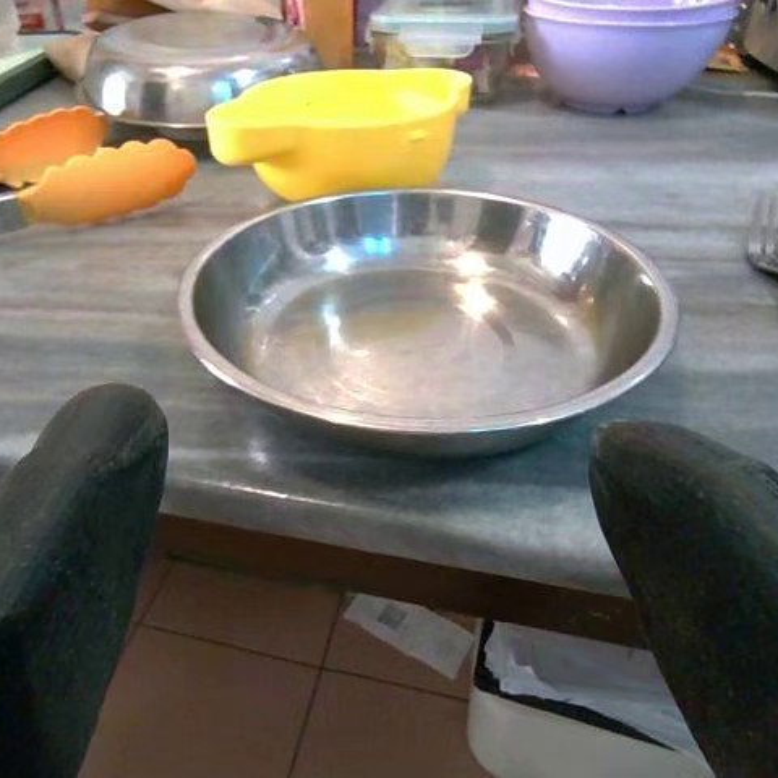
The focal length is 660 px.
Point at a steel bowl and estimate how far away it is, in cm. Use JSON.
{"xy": [427, 316], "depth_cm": 25.3}
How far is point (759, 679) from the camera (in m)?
0.064
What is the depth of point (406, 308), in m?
0.256
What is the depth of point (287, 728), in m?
0.827
